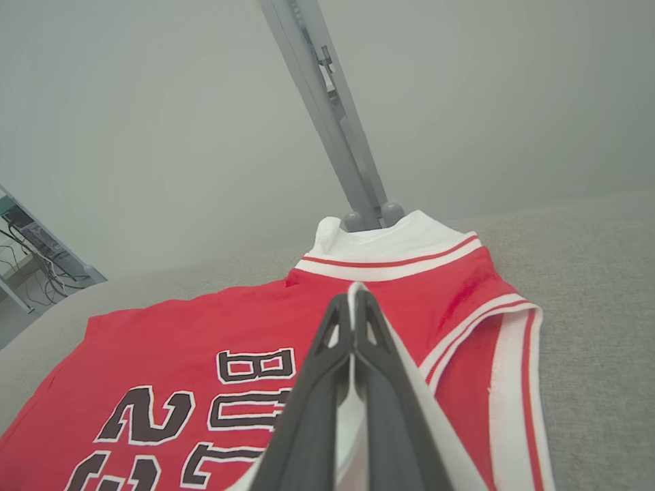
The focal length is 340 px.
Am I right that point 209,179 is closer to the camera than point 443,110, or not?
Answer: no
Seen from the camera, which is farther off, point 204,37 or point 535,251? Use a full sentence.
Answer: Of point 204,37 and point 535,251, the one with the larger depth is point 204,37.
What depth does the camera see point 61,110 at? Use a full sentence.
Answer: The camera sees point 61,110 at a depth of 725 mm.
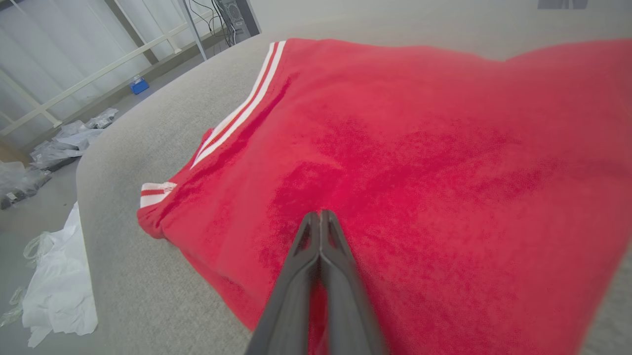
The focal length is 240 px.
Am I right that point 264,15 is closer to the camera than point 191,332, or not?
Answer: no
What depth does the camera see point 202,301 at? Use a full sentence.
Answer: The camera sees point 202,301 at a depth of 133 mm.
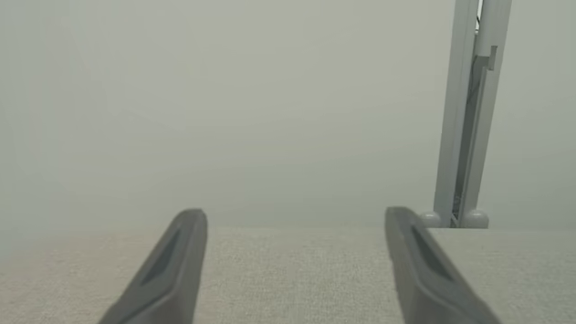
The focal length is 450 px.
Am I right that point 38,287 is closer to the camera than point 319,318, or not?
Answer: no
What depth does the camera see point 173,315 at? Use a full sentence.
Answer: The camera sees point 173,315 at a depth of 76 mm.
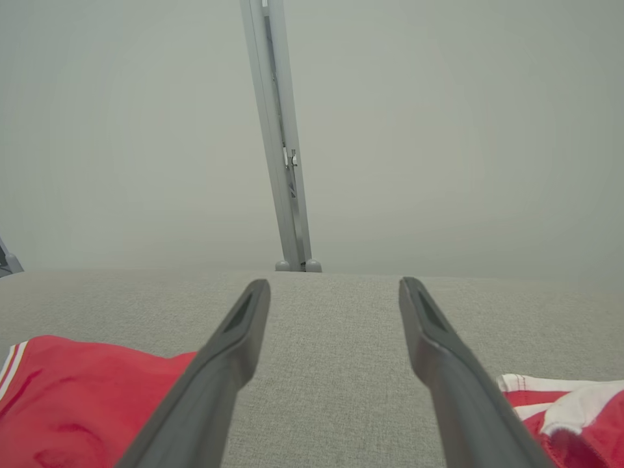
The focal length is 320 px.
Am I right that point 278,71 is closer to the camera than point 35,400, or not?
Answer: no
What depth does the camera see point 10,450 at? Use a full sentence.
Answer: The camera sees point 10,450 at a depth of 210 mm.
